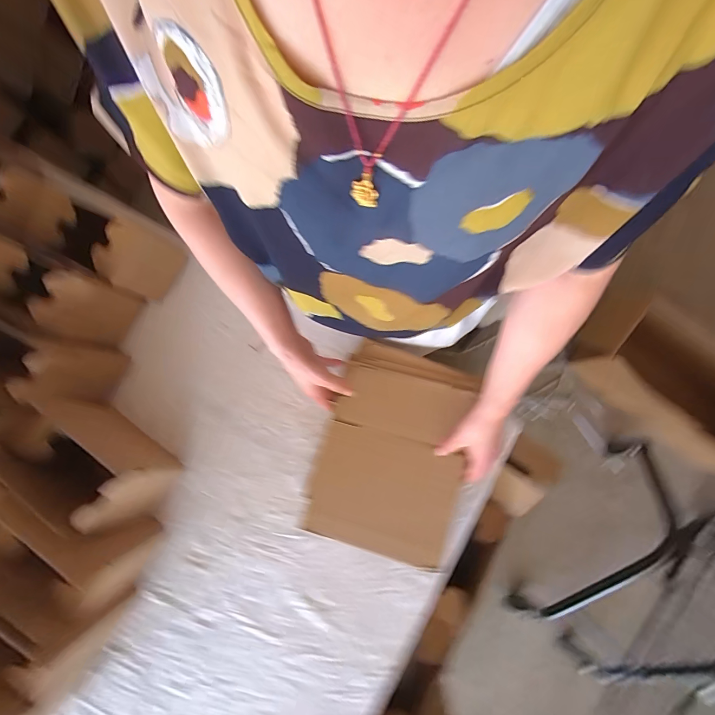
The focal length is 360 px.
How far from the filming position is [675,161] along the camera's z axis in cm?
22.0

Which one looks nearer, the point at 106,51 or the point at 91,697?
the point at 106,51

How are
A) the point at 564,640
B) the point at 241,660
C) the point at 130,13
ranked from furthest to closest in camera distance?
the point at 564,640 > the point at 241,660 > the point at 130,13

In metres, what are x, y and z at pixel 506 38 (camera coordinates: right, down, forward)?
(0.063, -0.135, 0.152)

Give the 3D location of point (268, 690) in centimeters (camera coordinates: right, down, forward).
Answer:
(-14.9, 55.9, 60.4)

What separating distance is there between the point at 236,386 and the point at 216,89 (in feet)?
1.759

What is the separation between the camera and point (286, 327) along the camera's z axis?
491mm

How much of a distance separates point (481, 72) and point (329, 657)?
78.0 centimetres

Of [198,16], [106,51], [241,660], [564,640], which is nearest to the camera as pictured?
[198,16]

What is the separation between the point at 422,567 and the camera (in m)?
0.571

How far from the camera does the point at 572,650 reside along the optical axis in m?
1.159

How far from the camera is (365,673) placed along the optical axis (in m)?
0.595

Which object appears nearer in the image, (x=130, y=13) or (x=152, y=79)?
(x=130, y=13)

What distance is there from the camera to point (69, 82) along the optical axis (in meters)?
1.111

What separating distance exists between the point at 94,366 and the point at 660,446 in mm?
1605

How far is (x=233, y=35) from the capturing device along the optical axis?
0.172 metres

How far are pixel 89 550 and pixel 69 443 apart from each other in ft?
0.557

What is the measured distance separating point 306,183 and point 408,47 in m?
0.097

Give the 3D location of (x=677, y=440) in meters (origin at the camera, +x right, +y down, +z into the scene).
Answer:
(1.056, 0.274, 1.184)

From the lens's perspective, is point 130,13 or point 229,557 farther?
point 229,557

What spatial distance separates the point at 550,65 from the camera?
6.16 inches

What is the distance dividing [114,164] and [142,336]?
3.036 feet

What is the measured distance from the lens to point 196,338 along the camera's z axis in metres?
0.688
